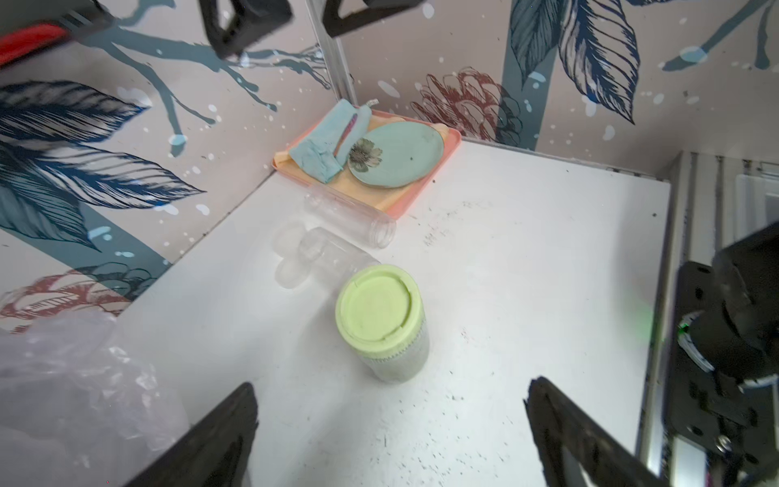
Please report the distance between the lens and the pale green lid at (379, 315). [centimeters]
It's about 24.5 cm away.
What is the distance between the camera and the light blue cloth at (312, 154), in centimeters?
61.6 cm or so.
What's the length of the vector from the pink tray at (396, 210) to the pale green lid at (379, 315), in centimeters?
I'd say 27.2 cm.
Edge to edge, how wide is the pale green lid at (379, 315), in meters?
About 0.077 m, judging by the image.
